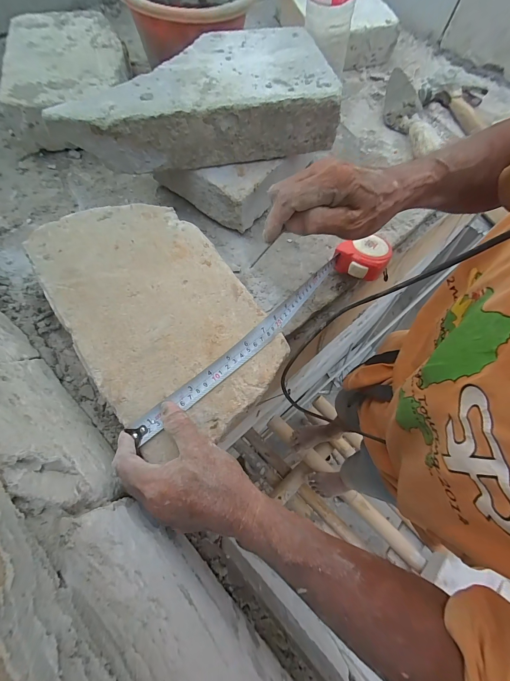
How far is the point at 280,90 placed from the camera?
0.391 m

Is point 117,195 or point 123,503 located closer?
point 123,503

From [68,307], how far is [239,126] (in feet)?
1.061

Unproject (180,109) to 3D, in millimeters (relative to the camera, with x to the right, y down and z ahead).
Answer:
(-93, -289, 364)

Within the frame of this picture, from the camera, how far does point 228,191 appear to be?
0.421 m

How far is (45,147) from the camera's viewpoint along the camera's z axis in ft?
1.742

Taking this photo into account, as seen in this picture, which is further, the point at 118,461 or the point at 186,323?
the point at 186,323

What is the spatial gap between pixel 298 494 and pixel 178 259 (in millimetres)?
1287

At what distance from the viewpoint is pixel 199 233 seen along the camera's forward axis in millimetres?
390

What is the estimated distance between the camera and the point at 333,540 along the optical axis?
0.853 feet

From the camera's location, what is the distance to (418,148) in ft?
1.815

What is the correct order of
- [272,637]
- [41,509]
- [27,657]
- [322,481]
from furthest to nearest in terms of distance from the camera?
[322,481], [272,637], [41,509], [27,657]

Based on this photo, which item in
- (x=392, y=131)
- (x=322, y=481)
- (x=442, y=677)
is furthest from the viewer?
(x=322, y=481)

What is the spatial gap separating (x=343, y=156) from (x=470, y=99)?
0.358 meters

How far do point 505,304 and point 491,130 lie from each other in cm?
23.1

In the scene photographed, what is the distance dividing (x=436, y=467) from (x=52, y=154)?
0.762 metres

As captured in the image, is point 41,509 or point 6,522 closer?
point 6,522

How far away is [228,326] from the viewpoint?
0.339 m

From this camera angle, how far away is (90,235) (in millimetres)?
377

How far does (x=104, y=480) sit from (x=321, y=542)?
19.9 cm

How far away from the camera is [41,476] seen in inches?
7.50

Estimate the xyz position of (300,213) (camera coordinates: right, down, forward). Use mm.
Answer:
(39, -111, 253)

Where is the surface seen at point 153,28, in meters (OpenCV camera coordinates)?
(-0.174, -0.532, 0.497)
